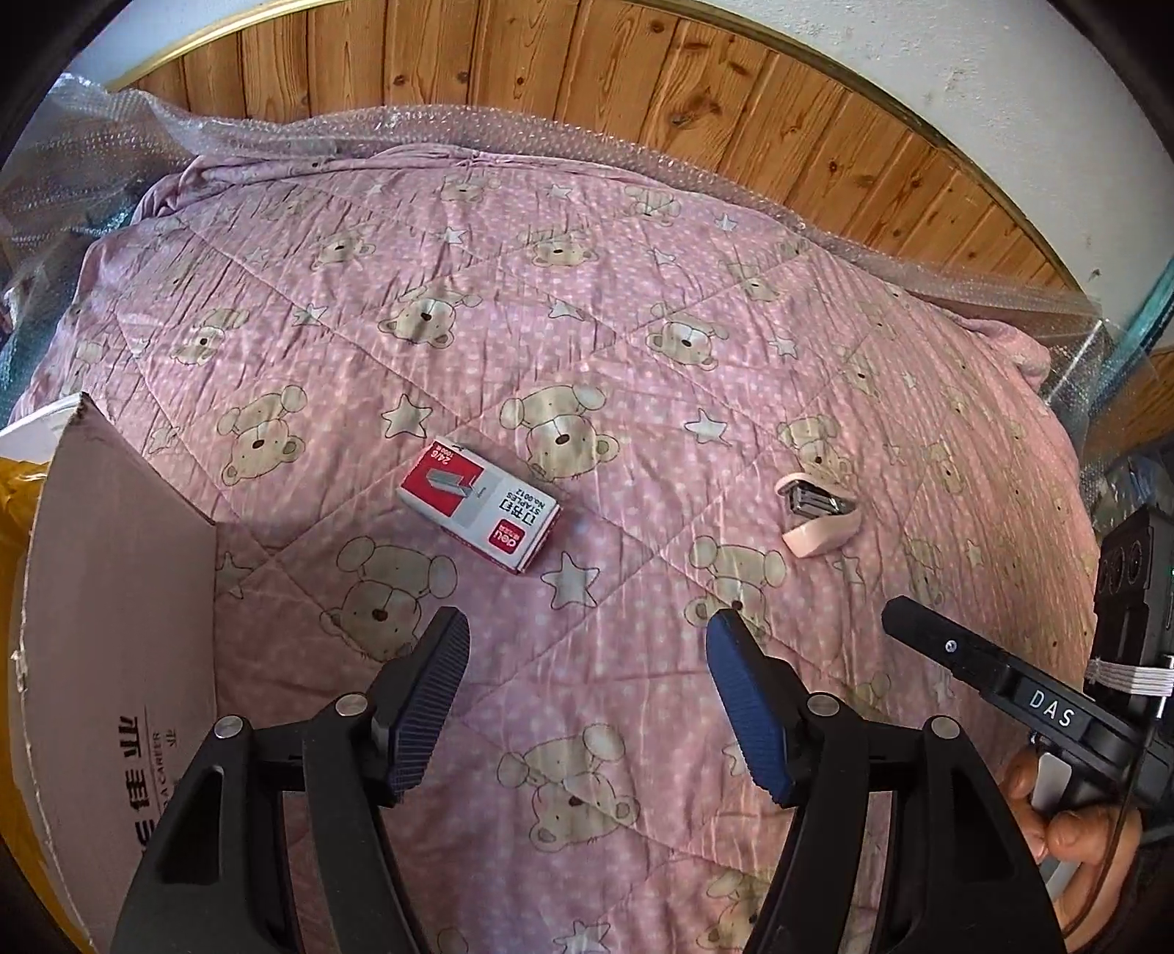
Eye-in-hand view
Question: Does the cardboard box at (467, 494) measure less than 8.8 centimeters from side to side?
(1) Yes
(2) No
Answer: 1

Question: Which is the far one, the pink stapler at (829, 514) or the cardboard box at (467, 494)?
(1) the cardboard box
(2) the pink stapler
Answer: 2

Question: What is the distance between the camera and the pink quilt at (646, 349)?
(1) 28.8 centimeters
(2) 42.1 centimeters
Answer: 1

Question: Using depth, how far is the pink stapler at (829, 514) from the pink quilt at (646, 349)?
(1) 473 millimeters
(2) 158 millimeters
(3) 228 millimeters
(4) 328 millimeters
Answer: 2

